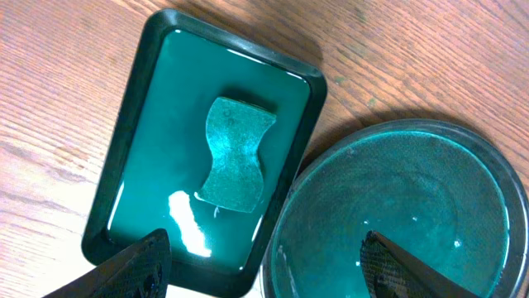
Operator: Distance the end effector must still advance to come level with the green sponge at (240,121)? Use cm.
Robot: 19.4 cm
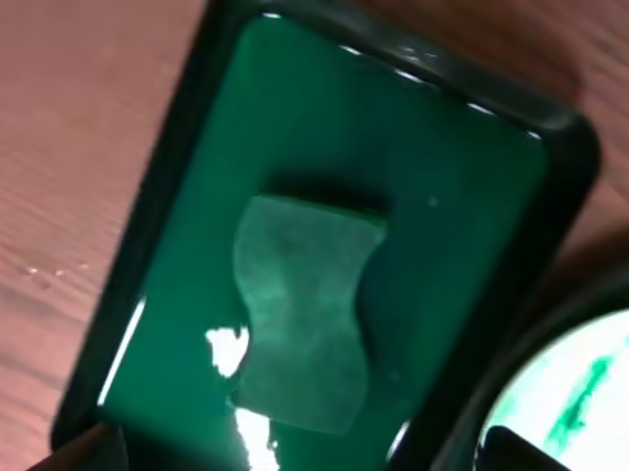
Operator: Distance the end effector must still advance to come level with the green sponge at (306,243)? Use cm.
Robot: 15.5 cm
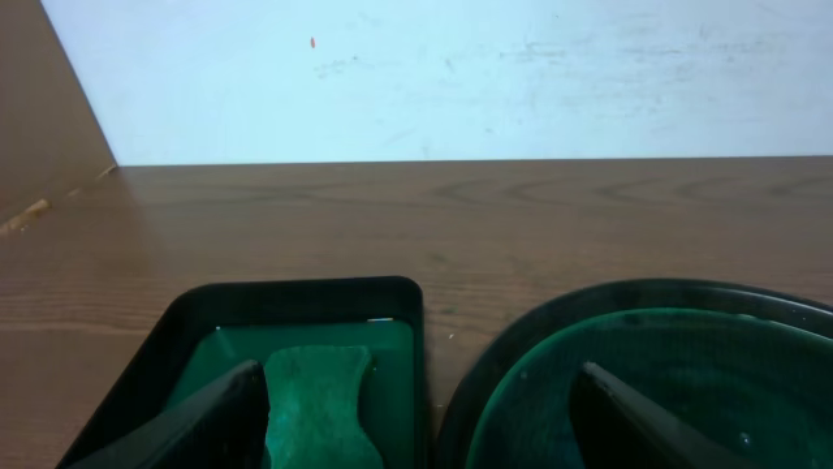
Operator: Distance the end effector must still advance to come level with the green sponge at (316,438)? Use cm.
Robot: 8.8 cm
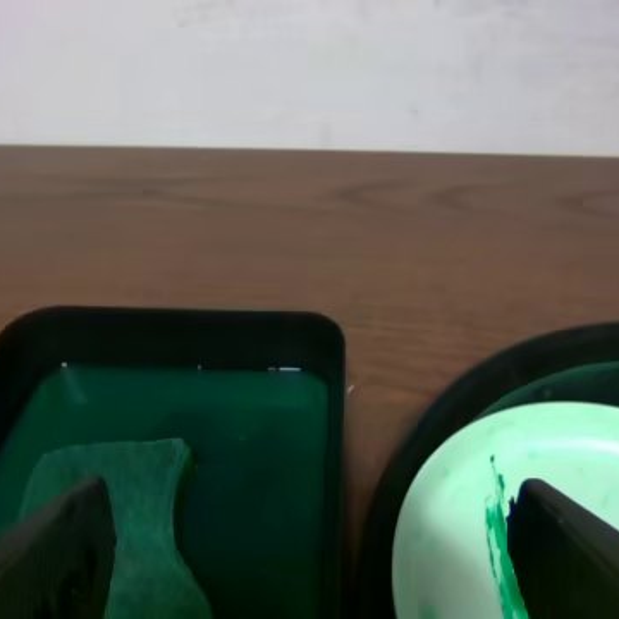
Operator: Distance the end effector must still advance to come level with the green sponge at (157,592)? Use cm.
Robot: 6.9 cm
